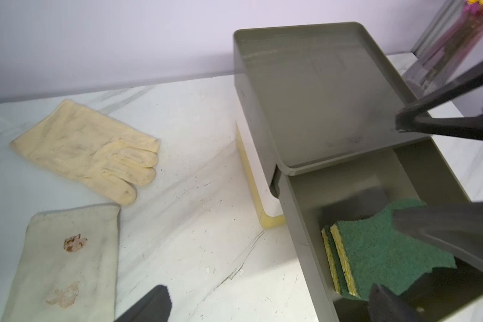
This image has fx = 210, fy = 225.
length the glove at (80, 144) please
Answer in mm. Reply in plain English.

My estimate is 257 millimetres.

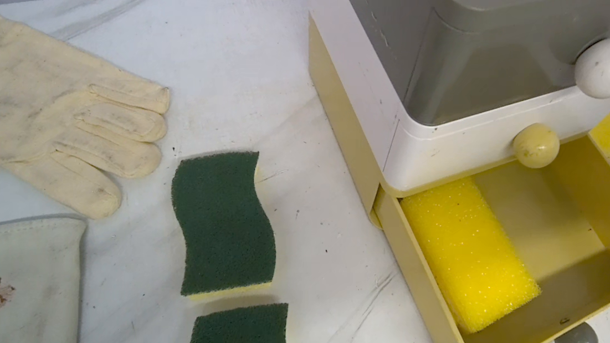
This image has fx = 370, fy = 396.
length the sponge at (226, 226) please
Answer in mm. Reply in plain English.

My estimate is 111 millimetres.

